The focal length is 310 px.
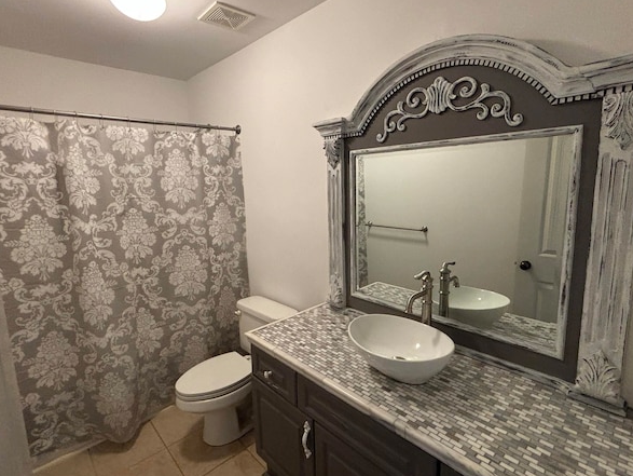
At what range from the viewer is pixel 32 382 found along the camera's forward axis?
1712 mm

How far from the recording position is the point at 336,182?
5.28 ft

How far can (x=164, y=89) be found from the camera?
2.52 meters

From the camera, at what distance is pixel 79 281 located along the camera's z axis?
1.77 m

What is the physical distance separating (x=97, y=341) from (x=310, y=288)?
128 centimetres

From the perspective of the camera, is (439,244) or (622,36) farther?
(439,244)

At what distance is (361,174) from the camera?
1.56 meters

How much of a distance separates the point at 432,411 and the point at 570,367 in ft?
1.63

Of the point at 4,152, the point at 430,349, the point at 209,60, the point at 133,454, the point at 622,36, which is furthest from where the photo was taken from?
the point at 209,60

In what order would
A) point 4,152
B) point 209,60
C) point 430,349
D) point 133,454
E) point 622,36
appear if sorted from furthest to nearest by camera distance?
point 209,60, point 133,454, point 4,152, point 430,349, point 622,36

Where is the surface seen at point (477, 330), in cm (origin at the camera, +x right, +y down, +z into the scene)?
(64, 37, 124)

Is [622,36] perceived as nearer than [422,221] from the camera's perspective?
Yes

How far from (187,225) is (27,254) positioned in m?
0.83

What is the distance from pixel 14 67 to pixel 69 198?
103cm

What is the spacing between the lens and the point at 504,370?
115cm

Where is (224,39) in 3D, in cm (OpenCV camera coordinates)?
(-58, -125, 191)

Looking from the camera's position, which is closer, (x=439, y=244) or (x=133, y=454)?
(x=439, y=244)

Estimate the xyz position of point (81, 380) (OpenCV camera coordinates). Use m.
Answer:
(-1.40, 0.84, 1.86)

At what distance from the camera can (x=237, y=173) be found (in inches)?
91.5

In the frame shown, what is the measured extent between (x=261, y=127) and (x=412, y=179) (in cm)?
114

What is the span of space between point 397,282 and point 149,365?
5.68 feet

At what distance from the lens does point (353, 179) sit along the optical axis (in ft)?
5.16

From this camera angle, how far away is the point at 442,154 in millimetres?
1281
